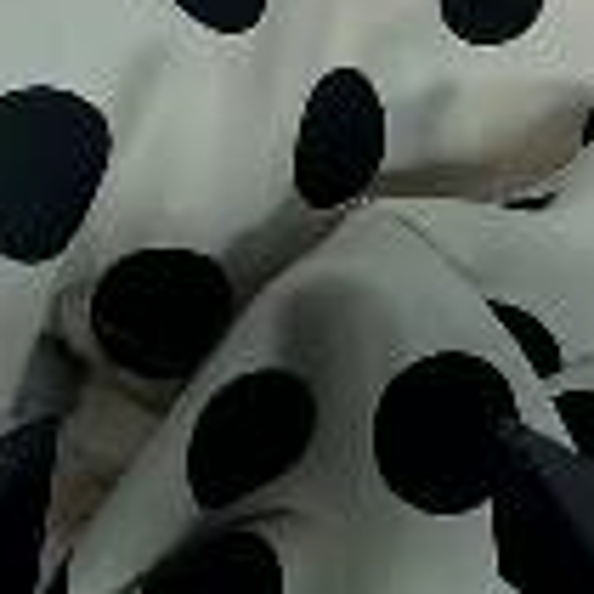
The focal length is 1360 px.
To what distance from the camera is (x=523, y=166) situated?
27.7 cm

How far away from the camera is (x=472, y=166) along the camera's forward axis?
274mm

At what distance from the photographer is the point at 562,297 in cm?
24.8

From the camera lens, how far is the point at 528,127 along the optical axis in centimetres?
27.6

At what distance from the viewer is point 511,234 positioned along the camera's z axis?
0.244m
